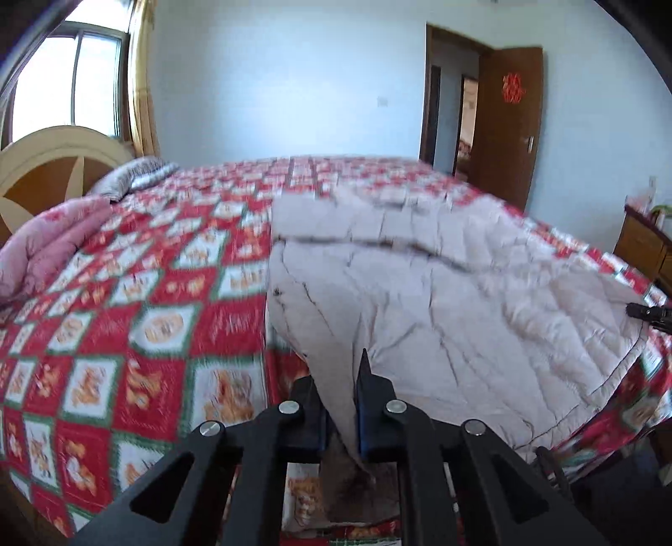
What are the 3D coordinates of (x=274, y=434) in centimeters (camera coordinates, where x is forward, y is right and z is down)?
(6.5, -1.9, 4.2)

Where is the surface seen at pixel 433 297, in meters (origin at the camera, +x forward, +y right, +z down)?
(0.268, 0.102, 0.008)

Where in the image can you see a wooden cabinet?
(643,248)

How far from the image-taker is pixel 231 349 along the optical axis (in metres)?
0.248

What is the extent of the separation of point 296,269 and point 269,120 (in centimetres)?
223.7

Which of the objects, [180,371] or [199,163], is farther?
[199,163]

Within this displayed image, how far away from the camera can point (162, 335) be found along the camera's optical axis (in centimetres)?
24.9

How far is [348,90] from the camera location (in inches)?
72.02

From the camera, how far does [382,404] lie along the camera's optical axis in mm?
83

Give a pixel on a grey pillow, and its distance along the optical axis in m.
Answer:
(132, 173), 0.940 m

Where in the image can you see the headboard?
(55, 164)

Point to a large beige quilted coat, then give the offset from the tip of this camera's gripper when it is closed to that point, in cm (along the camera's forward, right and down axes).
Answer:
(441,294), offset (14.0, 11.4, -3.0)

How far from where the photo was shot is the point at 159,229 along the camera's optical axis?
51.3cm

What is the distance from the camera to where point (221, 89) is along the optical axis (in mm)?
1596

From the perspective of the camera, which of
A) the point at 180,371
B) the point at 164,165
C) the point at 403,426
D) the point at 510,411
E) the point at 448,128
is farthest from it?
the point at 448,128

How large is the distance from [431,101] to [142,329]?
4.651 metres

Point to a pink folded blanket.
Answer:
[42,248]

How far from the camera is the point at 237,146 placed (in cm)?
195.3

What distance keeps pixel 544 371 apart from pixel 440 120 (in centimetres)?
459.4

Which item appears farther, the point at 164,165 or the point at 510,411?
the point at 164,165

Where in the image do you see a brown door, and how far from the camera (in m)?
(504, 126), 1.821 m

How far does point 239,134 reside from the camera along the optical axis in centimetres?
188.9

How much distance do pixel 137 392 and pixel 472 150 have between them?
339.8cm
